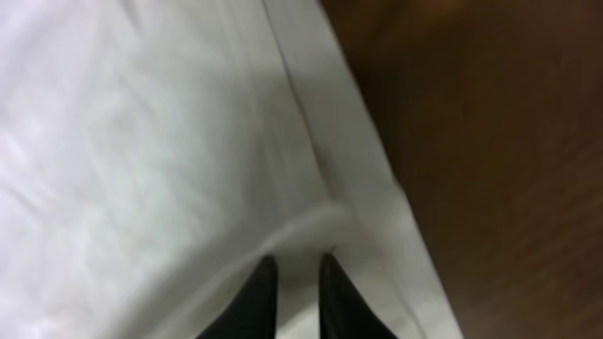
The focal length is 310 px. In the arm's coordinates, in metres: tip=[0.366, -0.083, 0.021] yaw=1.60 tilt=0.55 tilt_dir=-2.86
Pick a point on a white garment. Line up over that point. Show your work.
White garment: at (181, 102)
Where the gripper would land: (309, 261)
Gap right in the picture ≈ -0.057 m
Gap up in the picture ≈ 0.068 m
Picture right, in the arm's axes = (cos(yaw), sin(yaw)) = (cos(1.60), sin(1.60)) = (-0.029, 1.000)
Picture up, in the arm's axes = (-sin(yaw), cos(yaw)) = (-1.000, -0.029)
Move = gap right × picture right + gap up × picture up = -0.057 × (-0.029, 1.000) + 0.068 × (-1.000, -0.029) = (-0.066, -0.059) m
New position = tip + move = (0.366, -0.083) + (-0.066, -0.059) = (0.300, -0.142) m
Length of the move = √((-0.066)² + (-0.059)²) = 0.089 m
Already lined up (within 0.02 m)? 0.089 ≥ 0.02, so no
